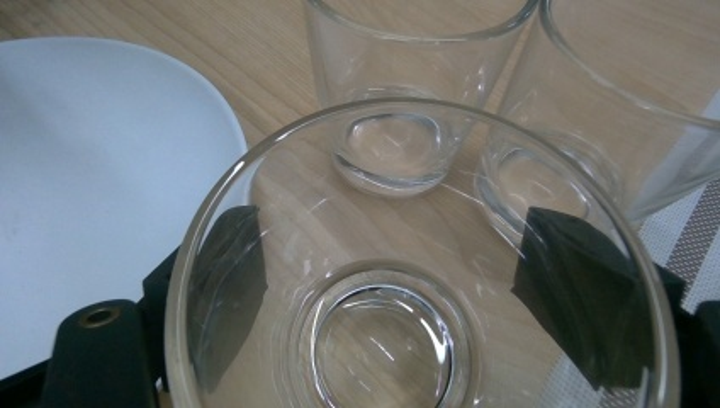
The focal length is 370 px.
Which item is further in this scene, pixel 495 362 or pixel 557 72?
pixel 495 362

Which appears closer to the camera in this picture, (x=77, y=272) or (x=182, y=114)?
(x=77, y=272)

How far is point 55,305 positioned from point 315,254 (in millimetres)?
94

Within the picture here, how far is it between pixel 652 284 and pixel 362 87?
0.087m

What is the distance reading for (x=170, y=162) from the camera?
162 mm

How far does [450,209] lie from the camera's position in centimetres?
16.5

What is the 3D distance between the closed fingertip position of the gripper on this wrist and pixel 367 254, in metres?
0.044

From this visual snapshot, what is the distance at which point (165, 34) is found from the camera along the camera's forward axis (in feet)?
0.740

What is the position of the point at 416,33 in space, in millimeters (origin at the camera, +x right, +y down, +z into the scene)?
(37, -108, 232)

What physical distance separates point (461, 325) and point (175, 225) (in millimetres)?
114

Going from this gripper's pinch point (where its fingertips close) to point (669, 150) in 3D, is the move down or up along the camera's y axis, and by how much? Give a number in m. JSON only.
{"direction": "up", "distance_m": 0.020}

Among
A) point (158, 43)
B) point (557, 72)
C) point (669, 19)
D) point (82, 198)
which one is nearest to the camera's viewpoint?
point (557, 72)

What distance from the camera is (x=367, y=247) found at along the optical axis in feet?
0.511

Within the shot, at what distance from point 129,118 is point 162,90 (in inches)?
0.80

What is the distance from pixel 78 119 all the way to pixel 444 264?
18.3 centimetres

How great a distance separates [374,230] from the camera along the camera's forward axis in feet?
0.525

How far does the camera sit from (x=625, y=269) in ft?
0.225

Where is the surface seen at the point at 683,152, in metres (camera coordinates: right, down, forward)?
(0.080, -0.013, 0.091)

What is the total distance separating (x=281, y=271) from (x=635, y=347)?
4.13 inches

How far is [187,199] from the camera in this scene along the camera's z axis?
0.491ft

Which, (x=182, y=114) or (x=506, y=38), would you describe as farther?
(x=182, y=114)

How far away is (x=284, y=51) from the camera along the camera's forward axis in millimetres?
219

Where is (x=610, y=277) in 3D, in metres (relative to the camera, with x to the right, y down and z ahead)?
(0.049, 0.014, 0.071)

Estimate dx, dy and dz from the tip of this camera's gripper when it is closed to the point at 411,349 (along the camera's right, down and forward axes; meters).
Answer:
(0.009, 0.042, 0.011)

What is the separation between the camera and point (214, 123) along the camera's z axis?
6.31 inches

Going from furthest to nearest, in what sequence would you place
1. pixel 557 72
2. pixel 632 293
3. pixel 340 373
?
pixel 340 373
pixel 557 72
pixel 632 293

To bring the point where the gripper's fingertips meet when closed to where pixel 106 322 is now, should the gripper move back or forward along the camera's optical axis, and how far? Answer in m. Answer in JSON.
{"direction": "back", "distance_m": 0.053}
